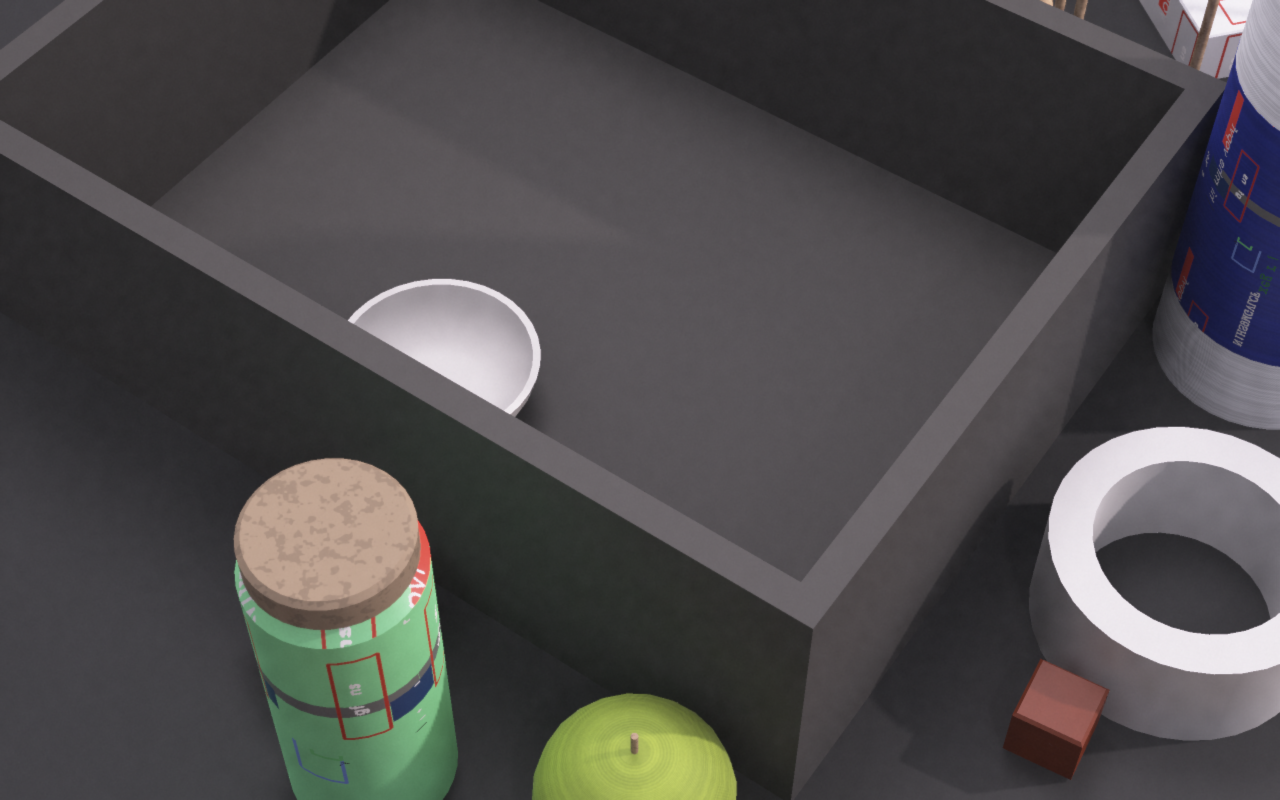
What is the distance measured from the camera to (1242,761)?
0.759 m

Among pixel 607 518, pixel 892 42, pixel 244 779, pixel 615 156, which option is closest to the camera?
pixel 607 518

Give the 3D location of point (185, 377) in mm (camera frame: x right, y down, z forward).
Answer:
(-178, -9, 817)

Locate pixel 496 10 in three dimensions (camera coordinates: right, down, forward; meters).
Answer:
(-0.069, -0.187, 1.001)

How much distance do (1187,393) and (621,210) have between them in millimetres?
255

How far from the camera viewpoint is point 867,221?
91.8cm

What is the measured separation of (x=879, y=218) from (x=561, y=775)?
0.332 meters

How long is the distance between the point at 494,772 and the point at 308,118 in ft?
1.135

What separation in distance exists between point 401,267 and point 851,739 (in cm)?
29.0

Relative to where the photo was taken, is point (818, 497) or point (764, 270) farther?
point (764, 270)

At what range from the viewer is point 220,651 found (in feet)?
2.581

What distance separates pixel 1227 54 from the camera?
0.965 meters

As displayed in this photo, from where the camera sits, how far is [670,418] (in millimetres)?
851

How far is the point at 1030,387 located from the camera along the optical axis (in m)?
0.759

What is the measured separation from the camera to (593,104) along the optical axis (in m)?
0.962

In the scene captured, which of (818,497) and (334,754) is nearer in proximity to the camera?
(334,754)

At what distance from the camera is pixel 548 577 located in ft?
2.436
